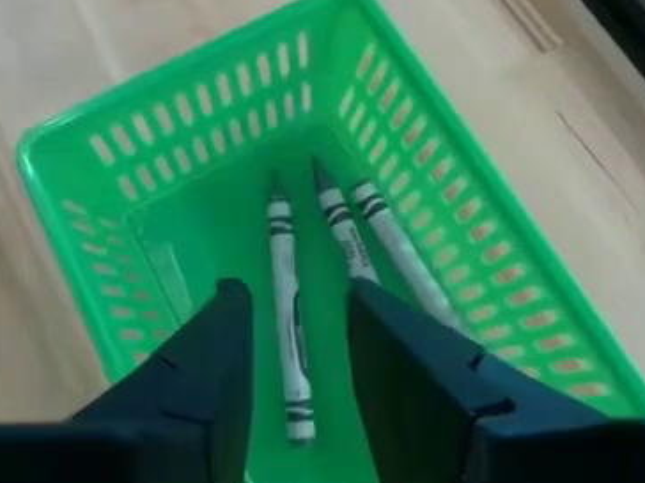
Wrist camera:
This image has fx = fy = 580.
L/R of the green basket near (209, 172) w.r.t. gripper: Left.
gripper approach distance the green basket near (209, 172): 10 centimeters.
